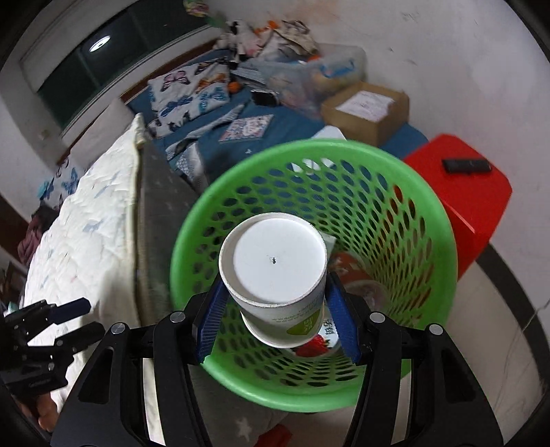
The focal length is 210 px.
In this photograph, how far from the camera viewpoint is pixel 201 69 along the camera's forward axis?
111.9 centimetres

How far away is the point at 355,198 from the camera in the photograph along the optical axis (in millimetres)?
268

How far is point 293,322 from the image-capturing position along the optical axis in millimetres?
102

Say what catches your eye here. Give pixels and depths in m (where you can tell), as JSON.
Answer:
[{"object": "cardboard box", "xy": [368, 107], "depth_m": 0.611}, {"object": "green mesh basket", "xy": [443, 237]}, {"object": "white paper cup", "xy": [273, 265], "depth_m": 0.099}, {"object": "red stool", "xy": [461, 193]}]

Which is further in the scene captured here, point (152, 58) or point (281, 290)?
point (152, 58)

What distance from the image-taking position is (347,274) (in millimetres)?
261

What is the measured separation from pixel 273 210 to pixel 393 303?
0.210 meters

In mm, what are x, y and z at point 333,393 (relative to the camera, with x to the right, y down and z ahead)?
(38, 114, 102)

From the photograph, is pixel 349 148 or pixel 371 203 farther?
pixel 371 203

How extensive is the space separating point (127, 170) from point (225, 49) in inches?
57.72

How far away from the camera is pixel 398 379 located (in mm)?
42

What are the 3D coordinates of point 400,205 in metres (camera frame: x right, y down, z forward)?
(0.135, -0.017, 0.203)

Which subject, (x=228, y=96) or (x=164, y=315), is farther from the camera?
(x=228, y=96)

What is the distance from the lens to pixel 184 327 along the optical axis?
0.071 m

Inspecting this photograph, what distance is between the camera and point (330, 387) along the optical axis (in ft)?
0.367

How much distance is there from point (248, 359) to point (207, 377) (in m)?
0.043

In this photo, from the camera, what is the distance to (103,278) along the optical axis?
17.6 centimetres

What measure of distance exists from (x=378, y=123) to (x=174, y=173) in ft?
1.917
